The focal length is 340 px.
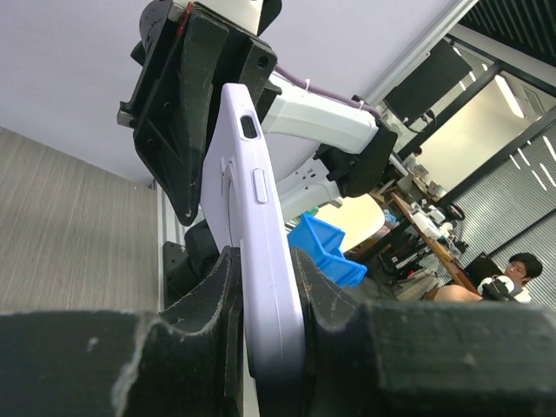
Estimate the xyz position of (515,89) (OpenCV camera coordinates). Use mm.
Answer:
(2931, -1491, 4174)

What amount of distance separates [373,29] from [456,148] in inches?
173.27

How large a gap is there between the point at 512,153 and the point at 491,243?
111.4cm

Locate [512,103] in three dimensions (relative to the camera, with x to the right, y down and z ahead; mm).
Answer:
(2887, -1319, 4173)

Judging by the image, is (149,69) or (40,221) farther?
(40,221)

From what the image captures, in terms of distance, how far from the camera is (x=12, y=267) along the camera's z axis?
0.439 m

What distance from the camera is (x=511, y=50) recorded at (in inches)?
164.74

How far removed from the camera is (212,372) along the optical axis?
0.061 meters

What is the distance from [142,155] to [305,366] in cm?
19.4

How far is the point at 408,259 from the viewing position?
4.111 metres

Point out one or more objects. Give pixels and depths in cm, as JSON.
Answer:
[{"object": "case", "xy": [253, 217], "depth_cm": 10.2}]

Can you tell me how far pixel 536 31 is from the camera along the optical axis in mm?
3580

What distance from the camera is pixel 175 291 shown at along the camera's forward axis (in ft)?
1.917

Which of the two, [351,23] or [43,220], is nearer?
[43,220]

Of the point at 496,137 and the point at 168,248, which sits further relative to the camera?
the point at 496,137

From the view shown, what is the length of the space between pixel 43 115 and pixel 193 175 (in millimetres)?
614

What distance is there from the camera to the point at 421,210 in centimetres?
302.1

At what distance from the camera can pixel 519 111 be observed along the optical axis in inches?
160.88
